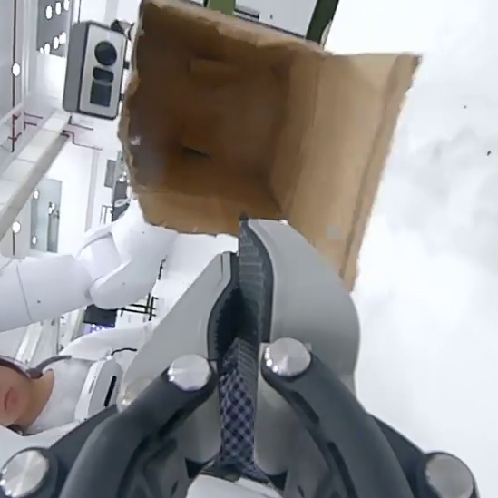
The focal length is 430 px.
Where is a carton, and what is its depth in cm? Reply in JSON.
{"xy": [209, 126], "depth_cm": 22.8}
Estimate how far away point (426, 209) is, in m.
0.370
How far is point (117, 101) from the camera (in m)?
0.329
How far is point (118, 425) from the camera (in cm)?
7.6
